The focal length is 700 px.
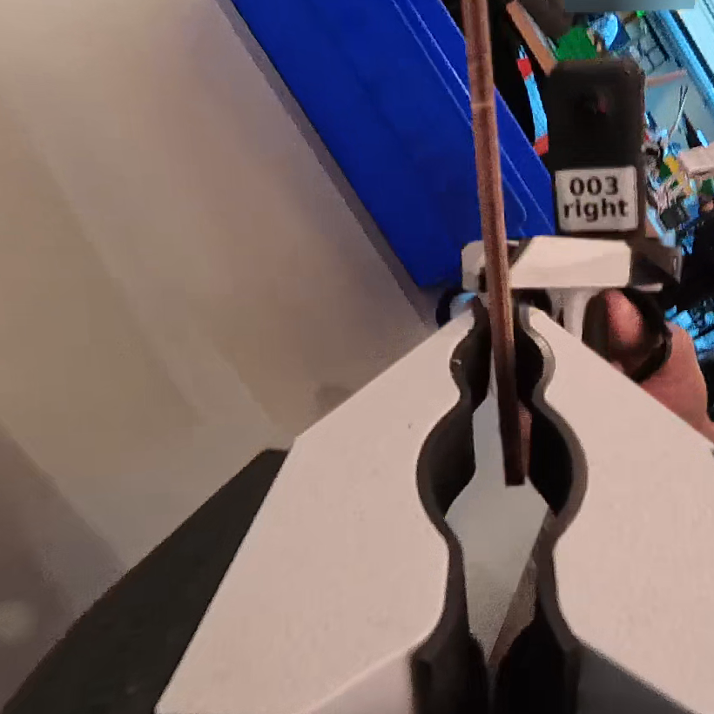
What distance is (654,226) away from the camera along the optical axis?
2.06 m

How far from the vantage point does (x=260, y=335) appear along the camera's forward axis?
1.160ft

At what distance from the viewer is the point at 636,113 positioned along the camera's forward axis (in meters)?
0.30

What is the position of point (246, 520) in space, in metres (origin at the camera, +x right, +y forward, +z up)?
(-0.012, 0.089, -0.020)

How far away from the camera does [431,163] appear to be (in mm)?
504

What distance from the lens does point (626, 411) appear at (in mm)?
98

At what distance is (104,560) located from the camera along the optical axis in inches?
9.04

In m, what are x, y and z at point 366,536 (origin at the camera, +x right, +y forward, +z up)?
(0.002, 0.084, -0.022)

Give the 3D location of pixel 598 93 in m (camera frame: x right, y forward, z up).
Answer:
(0.111, 0.306, 0.119)

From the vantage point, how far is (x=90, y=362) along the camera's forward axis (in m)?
0.27

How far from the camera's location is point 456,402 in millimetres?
105

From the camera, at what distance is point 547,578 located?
2.95 inches
